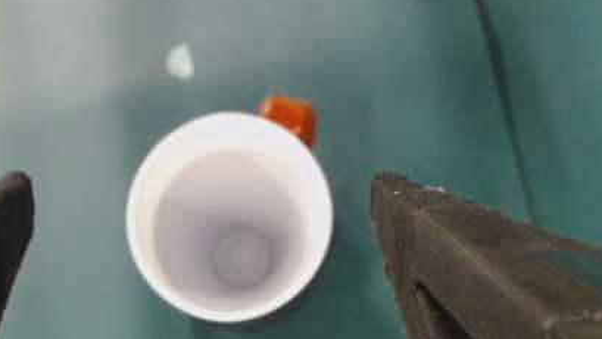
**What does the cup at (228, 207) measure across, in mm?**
78

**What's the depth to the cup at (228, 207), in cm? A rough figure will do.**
41

